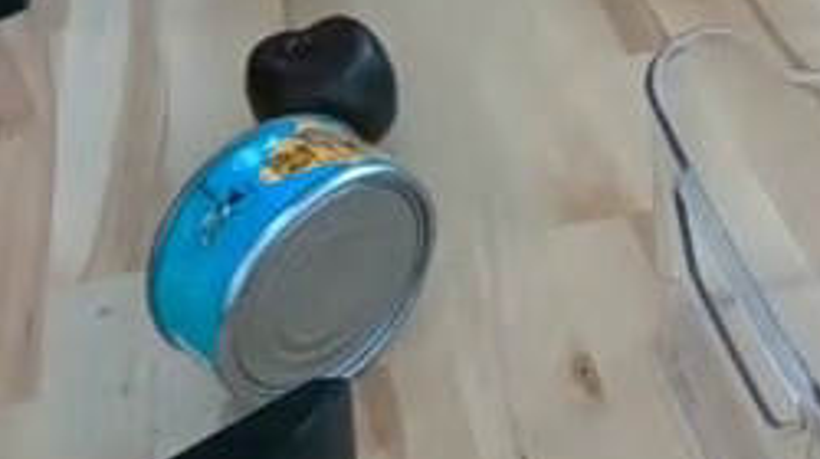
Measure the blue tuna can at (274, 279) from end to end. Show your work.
True size ≈ 7.5 cm
Edge pixels: (204, 359), (385, 155)
Size in the image = √((385 − 204)² + (359 − 155)²) = 273 px
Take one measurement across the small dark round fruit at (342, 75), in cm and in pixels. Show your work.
True size ≈ 5.4 cm
Edge pixels: (249, 58), (394, 85)
Size in the image = √((394 − 249)² + (85 − 58)²) = 147 px
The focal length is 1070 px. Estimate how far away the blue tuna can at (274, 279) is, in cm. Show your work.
Distance from the camera = focal length × true size / size in the image = 1070 × 7.5 / 273 = 29.4 cm
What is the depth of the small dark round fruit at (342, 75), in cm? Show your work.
Distance from the camera = focal length × true size / size in the image = 1070 × 5.4 / 147 = 39.3 cm
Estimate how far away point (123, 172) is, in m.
0.42
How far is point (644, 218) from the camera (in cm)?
40.1
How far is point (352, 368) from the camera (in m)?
0.34
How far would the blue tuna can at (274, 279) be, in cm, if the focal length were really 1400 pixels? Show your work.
Distance from the camera = focal length × true size / size in the image = 1400 × 7.5 / 273 = 38.5 cm
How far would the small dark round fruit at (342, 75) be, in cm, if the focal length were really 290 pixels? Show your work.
Distance from the camera = focal length × true size / size in the image = 290 × 5.4 / 147 = 10.7 cm
